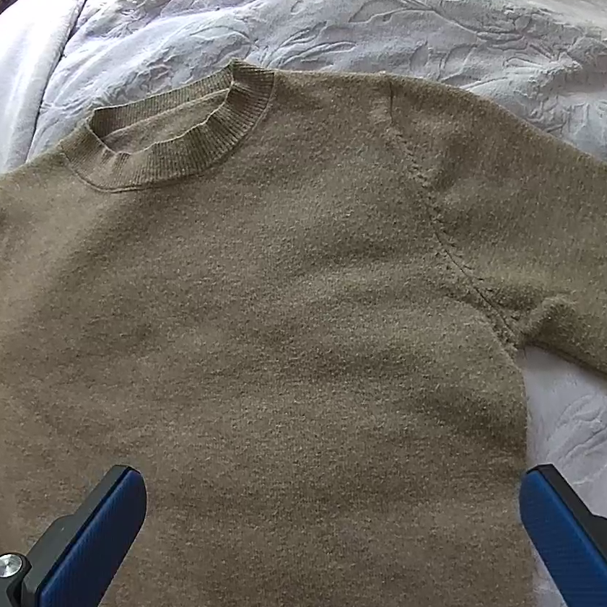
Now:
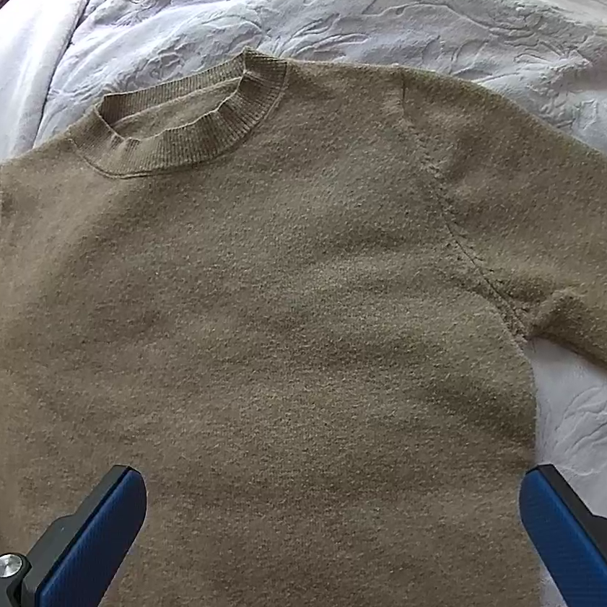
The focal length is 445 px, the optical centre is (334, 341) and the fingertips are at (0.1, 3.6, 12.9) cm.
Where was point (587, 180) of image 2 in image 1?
[578, 185]
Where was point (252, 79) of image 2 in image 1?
[240, 90]
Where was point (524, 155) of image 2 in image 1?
[513, 161]
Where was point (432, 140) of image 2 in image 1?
[420, 148]
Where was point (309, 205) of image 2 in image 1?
[297, 217]
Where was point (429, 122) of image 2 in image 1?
[416, 130]
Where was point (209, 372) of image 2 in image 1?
[200, 384]
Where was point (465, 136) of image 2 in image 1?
[454, 144]
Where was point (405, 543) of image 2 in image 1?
[397, 554]
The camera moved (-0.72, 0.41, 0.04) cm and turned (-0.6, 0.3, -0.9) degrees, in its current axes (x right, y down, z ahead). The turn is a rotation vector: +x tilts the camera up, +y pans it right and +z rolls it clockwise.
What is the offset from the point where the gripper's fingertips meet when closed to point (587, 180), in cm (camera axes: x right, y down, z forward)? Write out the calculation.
Match in image 1: (578, 185)
Lens distortion: too large to triangulate
Depth ≈ 24.2 cm
Right of the camera ≈ 16.5 cm
Down from the camera ≈ -10.5 cm
Offset = (right, down, depth) - fingertips = (16.5, -10.5, 24.2) - (0.1, 3.6, 12.9) = (16.4, -14.1, 11.3) cm
Would closing now pinch that exact spot? no
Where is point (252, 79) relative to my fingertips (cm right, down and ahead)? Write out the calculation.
Match in image 1: (240, 90)
Lens distortion: too large to triangulate
Depth ≈ 26.5 cm
Right of the camera ≈ -5.6 cm
Down from the camera ≈ -18.1 cm
Offset = (right, down, depth) - fingertips = (-5.6, -18.1, 26.5) - (0.1, 3.6, 12.9) = (-5.7, -21.7, 13.6) cm
Would closing now pinch that exact spot? no
